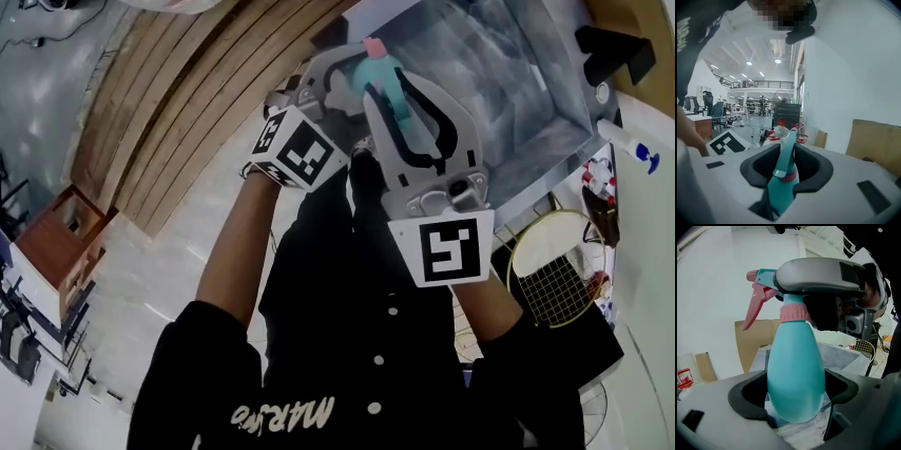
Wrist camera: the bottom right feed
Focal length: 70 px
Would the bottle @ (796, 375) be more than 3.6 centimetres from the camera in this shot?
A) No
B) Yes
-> B)
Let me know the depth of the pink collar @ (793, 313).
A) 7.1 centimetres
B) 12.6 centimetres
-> A)
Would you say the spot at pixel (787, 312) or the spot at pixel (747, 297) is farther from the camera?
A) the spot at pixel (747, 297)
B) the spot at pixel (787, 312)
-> A)
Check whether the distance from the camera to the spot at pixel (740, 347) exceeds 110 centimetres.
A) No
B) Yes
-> A)
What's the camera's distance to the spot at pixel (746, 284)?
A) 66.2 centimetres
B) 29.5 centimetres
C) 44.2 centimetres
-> C)
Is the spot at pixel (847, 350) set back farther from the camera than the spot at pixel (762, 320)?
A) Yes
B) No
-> B)
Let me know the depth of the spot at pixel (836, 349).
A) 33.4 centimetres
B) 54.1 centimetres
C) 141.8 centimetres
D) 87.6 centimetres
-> A)
